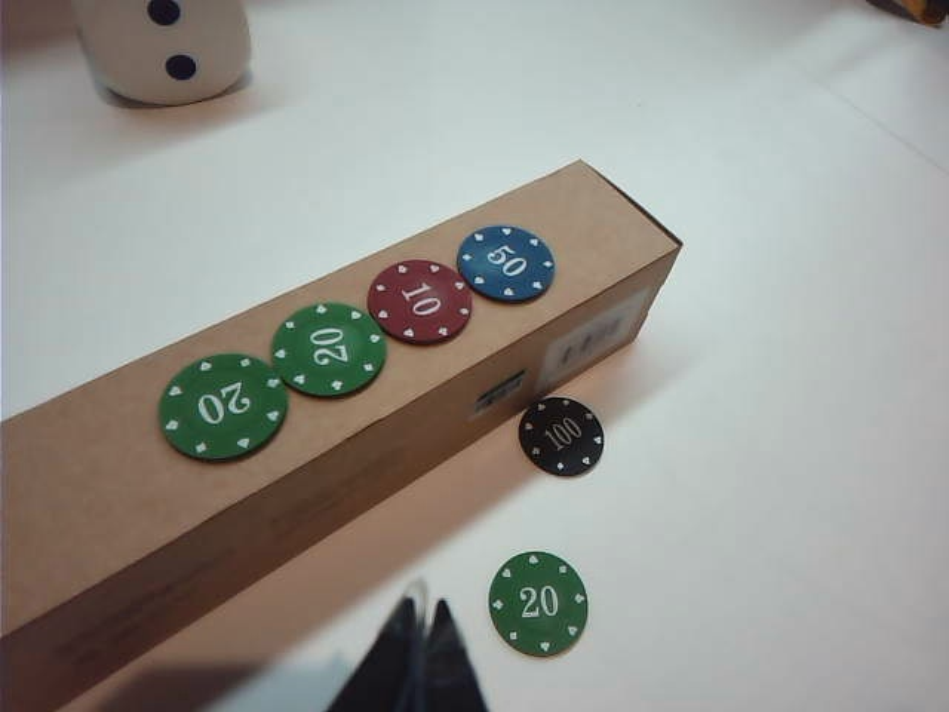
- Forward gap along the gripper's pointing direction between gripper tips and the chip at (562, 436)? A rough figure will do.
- I'd say 18 centimeters.
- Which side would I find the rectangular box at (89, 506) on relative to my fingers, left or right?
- That's left.
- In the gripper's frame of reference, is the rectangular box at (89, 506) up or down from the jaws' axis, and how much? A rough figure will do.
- The gripper should go 5 centimeters down.
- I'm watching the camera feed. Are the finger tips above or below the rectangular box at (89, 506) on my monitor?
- The finger tips appear below the rectangular box at (89, 506) in the shot.
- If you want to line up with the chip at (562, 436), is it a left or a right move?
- Right!
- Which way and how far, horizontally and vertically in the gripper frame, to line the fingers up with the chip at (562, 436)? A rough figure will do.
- It's 4 centimeters right and 10 centimeters down in the gripper's frame.
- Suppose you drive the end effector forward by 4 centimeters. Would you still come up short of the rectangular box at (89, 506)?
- yes
